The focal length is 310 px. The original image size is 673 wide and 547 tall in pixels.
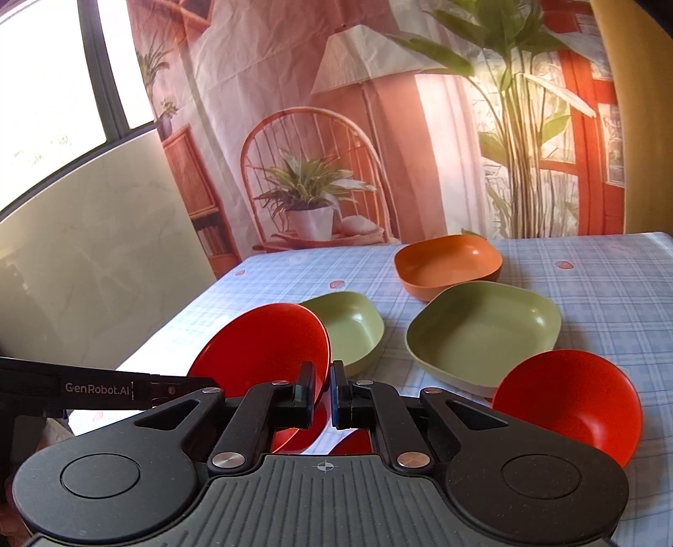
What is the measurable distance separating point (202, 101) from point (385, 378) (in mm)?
901

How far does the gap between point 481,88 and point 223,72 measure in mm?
652

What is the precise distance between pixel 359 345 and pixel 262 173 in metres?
0.637

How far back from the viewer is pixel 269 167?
0.793 meters

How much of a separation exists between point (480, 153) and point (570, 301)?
35.6cm

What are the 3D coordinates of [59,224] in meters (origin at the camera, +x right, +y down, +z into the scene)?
(-0.899, -0.238, 0.779)

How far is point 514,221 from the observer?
55.2cm

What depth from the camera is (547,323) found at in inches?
10.56

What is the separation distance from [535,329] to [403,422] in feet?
0.976

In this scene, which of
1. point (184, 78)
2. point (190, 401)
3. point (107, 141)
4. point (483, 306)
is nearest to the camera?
point (190, 401)

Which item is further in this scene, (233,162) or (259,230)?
(259,230)

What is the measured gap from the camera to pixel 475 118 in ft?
1.574

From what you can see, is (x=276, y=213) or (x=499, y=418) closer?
(x=499, y=418)

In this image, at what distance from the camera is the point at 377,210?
714mm

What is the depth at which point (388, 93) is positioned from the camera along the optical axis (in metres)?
0.534

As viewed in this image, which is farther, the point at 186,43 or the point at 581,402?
the point at 186,43

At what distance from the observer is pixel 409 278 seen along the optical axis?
466 mm

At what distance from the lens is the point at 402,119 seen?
0.556 m

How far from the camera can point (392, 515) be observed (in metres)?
0.041

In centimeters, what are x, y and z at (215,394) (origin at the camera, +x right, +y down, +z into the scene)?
(-3.1, 3.0, 8.6)

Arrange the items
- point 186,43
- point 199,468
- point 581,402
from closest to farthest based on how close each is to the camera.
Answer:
point 199,468, point 581,402, point 186,43

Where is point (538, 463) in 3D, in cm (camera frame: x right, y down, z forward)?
(4.5, 3.5, 4.6)

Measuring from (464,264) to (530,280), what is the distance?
112 mm
